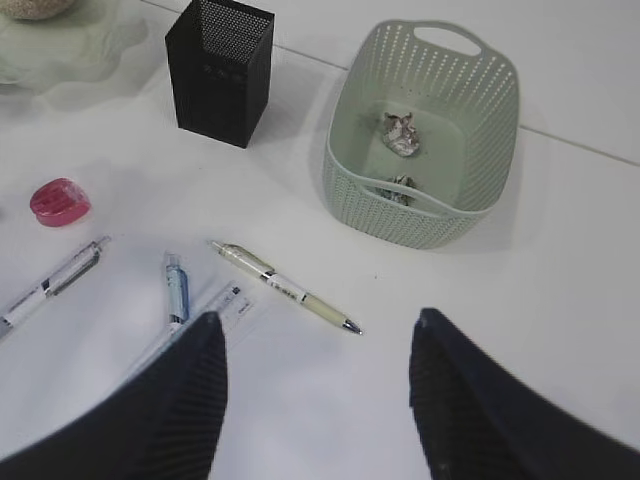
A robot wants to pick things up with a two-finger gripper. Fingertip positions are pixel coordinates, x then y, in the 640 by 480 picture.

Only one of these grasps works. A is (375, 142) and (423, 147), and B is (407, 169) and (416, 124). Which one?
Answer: A

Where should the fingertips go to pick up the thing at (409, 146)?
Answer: [[370, 135], [424, 145]]

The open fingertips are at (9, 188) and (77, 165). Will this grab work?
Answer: No

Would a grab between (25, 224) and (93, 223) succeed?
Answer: No

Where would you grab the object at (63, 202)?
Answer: [[22, 222], [98, 190]]

